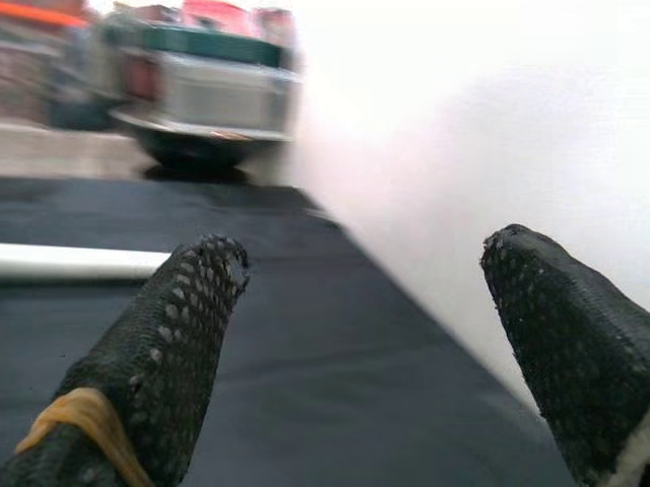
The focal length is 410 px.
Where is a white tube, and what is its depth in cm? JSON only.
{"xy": [23, 263], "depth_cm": 41.7}
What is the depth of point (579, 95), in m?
0.371
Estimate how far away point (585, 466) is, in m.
0.068
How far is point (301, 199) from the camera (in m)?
0.844
